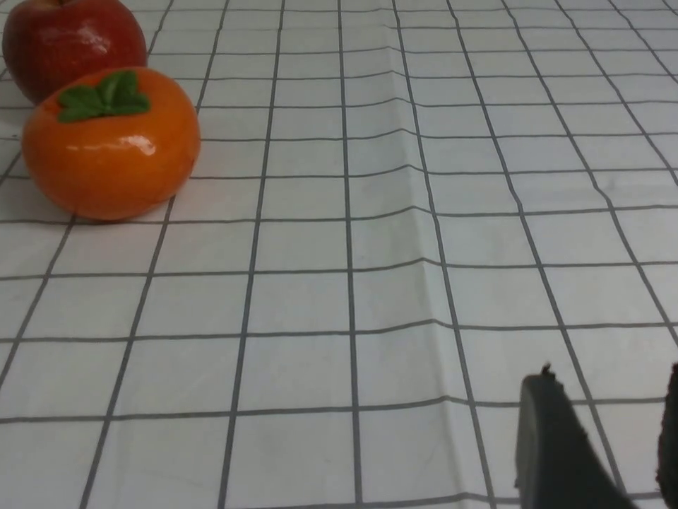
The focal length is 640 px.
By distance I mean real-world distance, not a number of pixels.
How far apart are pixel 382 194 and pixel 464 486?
175mm

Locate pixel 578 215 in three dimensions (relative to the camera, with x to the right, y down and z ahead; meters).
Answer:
(0.127, -0.021, 0.337)

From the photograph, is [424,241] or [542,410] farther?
[424,241]

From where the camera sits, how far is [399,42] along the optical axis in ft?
1.63

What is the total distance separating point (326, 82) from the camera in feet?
1.48

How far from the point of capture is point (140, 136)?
0.31 meters

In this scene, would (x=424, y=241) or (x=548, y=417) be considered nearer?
(x=548, y=417)

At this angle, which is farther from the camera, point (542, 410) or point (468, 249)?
point (468, 249)

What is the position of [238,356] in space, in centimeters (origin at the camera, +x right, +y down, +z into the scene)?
(-4.2, 4.3, 27.1)

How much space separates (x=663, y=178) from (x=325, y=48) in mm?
260

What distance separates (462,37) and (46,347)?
37.9 cm

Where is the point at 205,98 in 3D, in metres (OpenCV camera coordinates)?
(-0.089, -0.104, 0.436)

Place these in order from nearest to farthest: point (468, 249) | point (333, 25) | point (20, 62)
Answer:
point (468, 249), point (20, 62), point (333, 25)

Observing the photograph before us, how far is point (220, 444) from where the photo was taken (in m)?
0.24

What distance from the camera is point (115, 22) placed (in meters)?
0.38

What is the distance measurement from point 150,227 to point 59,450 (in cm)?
12.9

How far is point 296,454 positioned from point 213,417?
37 mm

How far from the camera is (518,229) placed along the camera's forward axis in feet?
1.08

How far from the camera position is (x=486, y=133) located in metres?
0.40

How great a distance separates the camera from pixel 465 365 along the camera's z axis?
0.27m

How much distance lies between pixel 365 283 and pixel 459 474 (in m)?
0.10

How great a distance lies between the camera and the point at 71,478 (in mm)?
231

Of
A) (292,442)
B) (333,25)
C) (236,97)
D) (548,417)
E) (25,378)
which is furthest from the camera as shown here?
(333,25)
